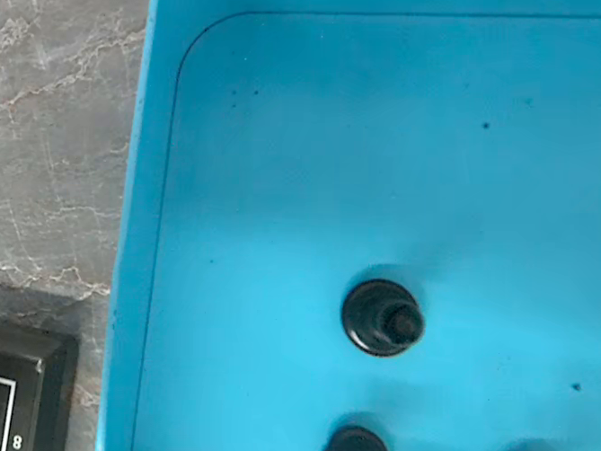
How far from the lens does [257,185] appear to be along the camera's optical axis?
7.56 inches

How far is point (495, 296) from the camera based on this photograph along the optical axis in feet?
0.64

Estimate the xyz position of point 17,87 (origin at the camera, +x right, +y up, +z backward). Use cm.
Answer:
(-9.5, 4.5, -19.2)

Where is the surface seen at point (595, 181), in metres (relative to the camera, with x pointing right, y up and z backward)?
(0.071, 0.011, -0.199)

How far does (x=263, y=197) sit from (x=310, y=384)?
0.172 ft

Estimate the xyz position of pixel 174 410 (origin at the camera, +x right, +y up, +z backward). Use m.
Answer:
(-0.037, -0.052, -0.184)

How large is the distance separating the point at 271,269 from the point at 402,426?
0.170 feet

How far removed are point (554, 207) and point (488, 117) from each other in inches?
1.09

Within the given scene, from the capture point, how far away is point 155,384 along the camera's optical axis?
0.604ft

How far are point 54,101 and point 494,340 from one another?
145 millimetres

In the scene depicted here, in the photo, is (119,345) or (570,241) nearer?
(119,345)

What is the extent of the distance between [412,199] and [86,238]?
97 mm

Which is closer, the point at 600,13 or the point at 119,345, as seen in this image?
the point at 119,345

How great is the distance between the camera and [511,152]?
19.8 cm

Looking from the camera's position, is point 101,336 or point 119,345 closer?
point 119,345

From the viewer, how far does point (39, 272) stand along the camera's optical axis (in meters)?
0.19

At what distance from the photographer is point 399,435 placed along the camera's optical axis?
19.0 cm

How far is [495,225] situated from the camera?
0.20m

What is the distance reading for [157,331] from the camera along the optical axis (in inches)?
7.30

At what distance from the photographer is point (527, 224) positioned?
0.646 ft
